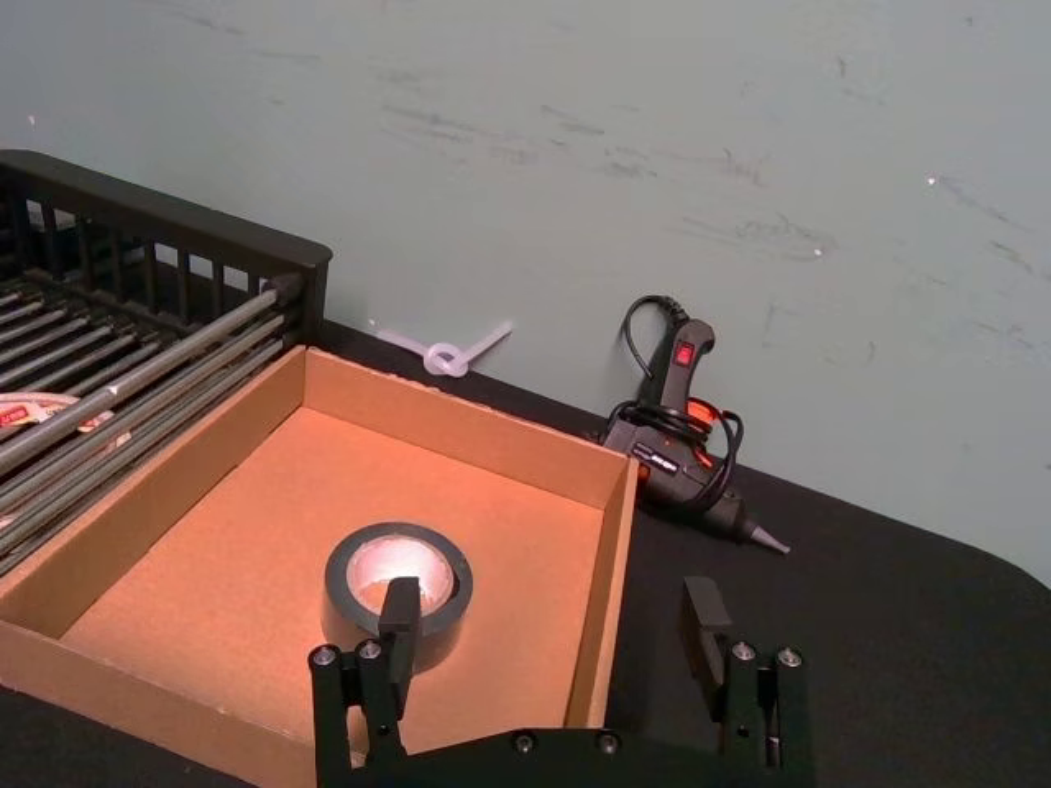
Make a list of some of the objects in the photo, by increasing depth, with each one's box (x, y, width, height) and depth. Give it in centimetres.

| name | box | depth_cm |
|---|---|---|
| gray tape roll | [322, 522, 151, 151] | 23.9 |
| cardboard box | [0, 348, 636, 440] | 25.4 |
| black glue gun | [601, 296, 187, 257] | 36.3 |
| black dish rack | [0, 151, 332, 425] | 39.2 |
| white zip tie | [376, 322, 136, 56] | 44.4 |

